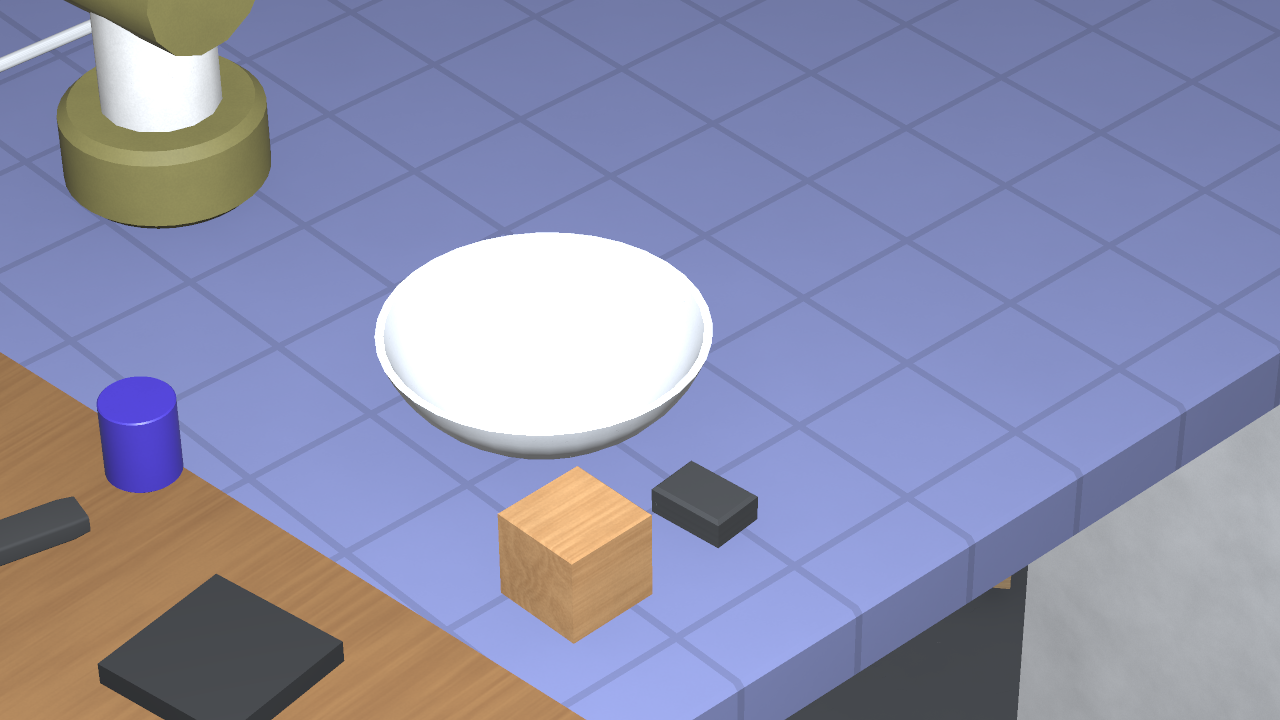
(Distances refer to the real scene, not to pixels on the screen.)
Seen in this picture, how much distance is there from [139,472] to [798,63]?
0.36m

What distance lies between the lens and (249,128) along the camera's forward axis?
1.40 metres

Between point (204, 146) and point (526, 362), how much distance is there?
156mm

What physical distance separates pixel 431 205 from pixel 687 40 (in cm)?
15.1

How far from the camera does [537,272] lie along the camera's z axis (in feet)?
4.39

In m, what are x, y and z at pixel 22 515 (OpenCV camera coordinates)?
(-0.208, 0.052, 1.254)

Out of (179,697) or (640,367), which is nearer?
(179,697)

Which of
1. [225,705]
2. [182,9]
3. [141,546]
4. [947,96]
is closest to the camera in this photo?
[225,705]

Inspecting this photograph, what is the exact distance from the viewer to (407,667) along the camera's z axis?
120.3 centimetres

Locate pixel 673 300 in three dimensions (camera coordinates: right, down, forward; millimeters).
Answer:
(12, -21, 1318)

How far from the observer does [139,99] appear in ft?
4.53

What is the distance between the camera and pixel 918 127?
4.756 ft

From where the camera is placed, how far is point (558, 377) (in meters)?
1.32

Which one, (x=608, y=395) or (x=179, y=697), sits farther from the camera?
(x=608, y=395)

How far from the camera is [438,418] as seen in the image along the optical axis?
1.26m

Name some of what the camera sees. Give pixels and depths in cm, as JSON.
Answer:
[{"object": "cylinder", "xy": [140, 434], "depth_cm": 125.9}, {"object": "block", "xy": [704, 504], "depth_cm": 124.9}]

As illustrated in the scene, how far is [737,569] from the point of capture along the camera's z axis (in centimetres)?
124.1

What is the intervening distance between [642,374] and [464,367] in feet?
0.21
